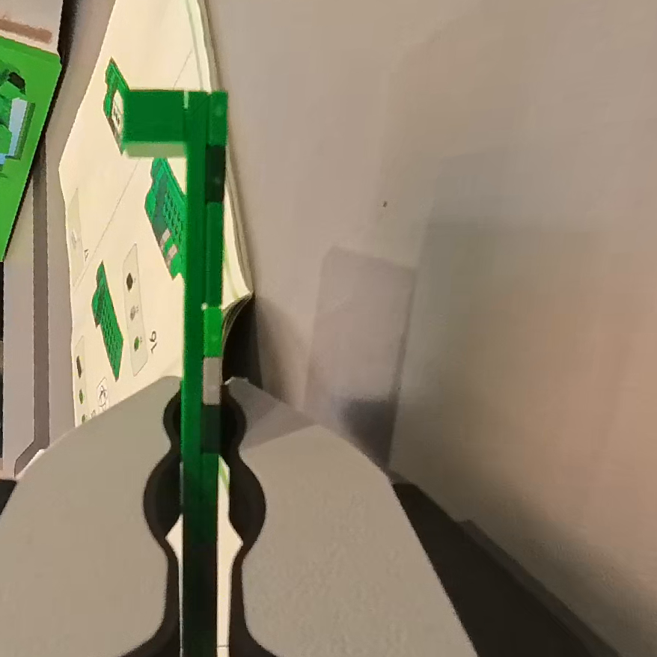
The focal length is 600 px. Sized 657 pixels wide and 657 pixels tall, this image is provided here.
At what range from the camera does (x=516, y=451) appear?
0.104m

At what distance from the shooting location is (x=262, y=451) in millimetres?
101

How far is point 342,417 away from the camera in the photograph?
5.42 inches

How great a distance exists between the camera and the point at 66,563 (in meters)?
0.071

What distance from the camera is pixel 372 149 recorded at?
14.3cm

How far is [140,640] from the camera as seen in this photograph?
0.062 metres
